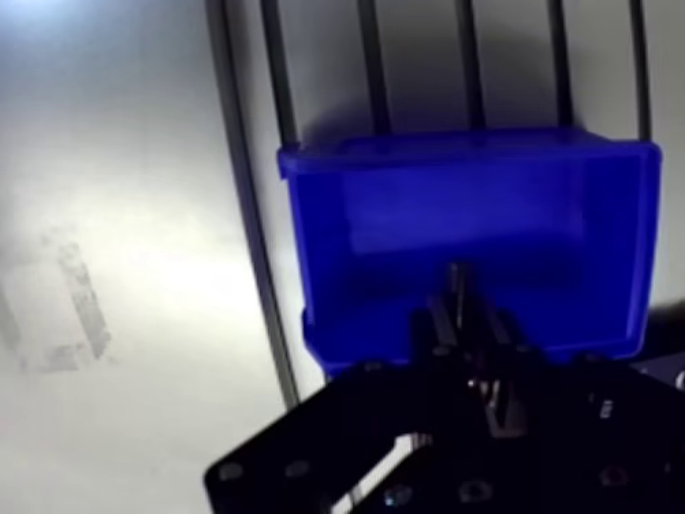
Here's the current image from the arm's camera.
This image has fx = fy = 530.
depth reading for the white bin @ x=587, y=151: white bin not visible
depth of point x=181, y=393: 12.6 inches
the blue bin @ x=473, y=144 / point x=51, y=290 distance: 10.6 inches
